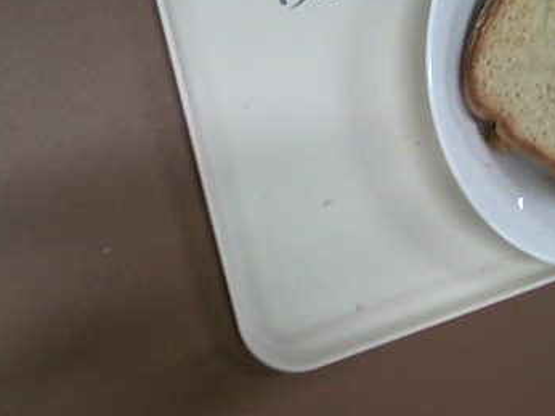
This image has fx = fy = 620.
the surface at 427,403 z-depth ... 36cm
the surface at 244,273 depth from viewpoint ... 31cm
Distance (the surface at 427,403, the surface at 244,273) ... 14cm
the surface at 157,405 / the surface at 454,392 distance ... 17cm
viewer distance to the surface at 16,410 ... 29cm
